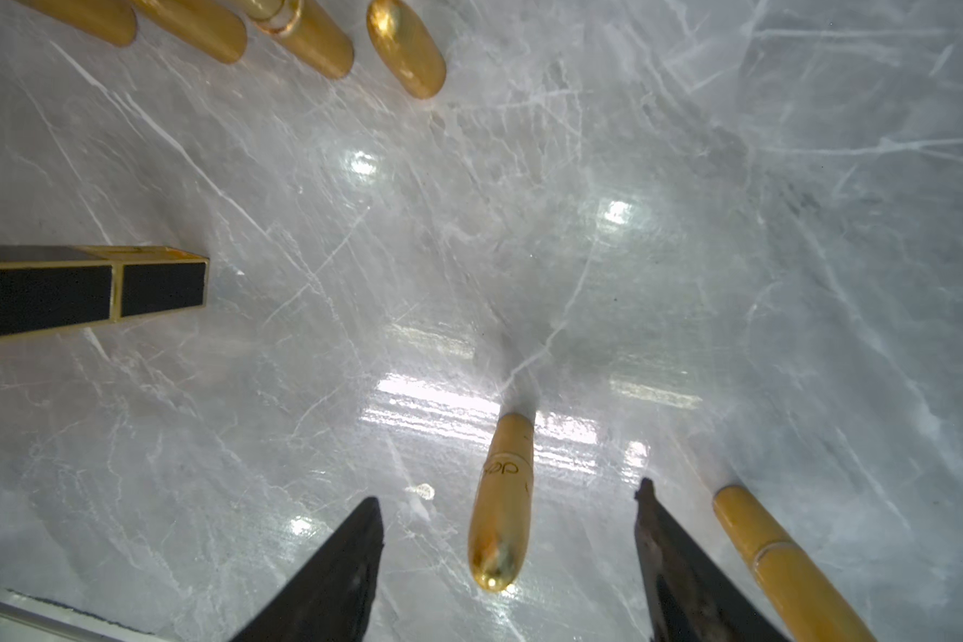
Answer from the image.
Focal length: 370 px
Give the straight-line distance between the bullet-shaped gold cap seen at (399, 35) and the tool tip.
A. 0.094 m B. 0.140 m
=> B
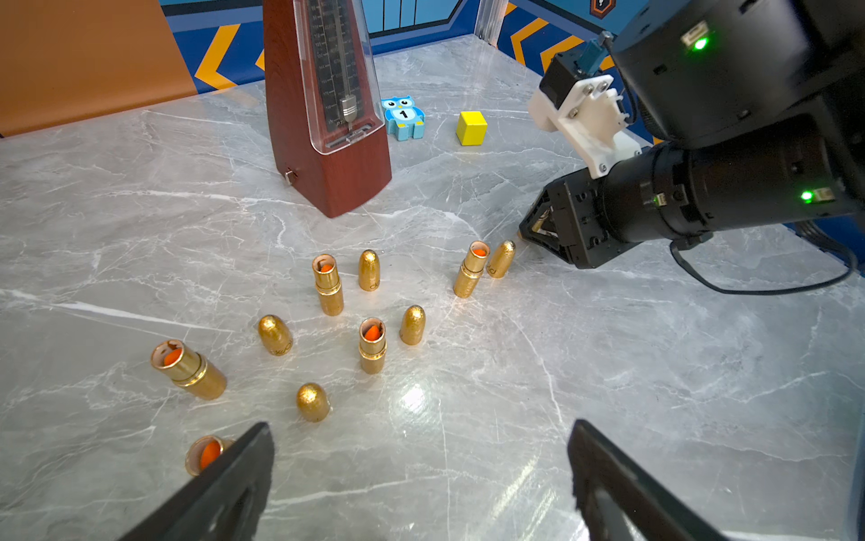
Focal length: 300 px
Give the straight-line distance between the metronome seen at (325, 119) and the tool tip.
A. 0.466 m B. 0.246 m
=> B
